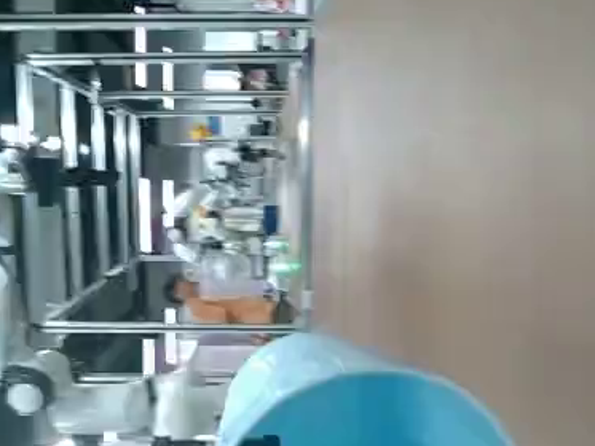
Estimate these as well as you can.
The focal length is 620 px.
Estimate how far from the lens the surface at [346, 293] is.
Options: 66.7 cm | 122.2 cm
122.2 cm
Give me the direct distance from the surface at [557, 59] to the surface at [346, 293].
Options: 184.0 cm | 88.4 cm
88.4 cm
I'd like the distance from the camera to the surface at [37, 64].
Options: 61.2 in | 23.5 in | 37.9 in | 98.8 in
98.8 in
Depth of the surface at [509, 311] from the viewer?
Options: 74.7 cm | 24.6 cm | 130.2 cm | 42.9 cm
42.9 cm
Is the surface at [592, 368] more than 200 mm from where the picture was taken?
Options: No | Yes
Yes
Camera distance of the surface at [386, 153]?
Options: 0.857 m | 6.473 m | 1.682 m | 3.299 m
0.857 m
